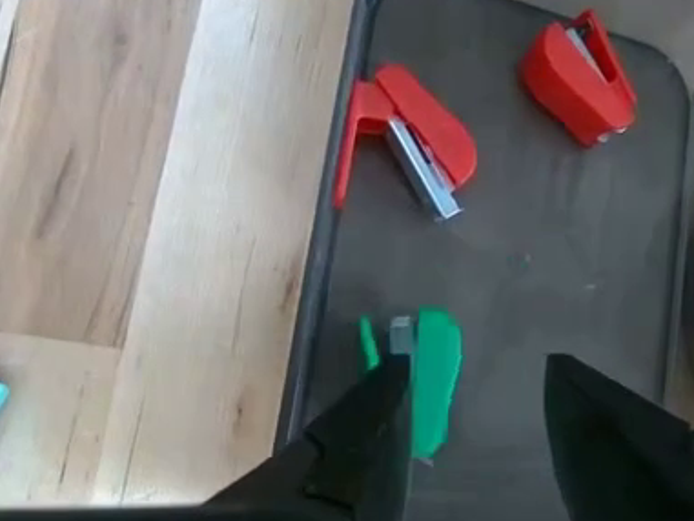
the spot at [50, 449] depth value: 16.2 cm
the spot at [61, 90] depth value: 17.2 cm
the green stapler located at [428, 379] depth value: 14.7 cm
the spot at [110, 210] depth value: 17.1 cm
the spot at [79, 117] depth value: 17.2 cm
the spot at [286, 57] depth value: 18.3 cm
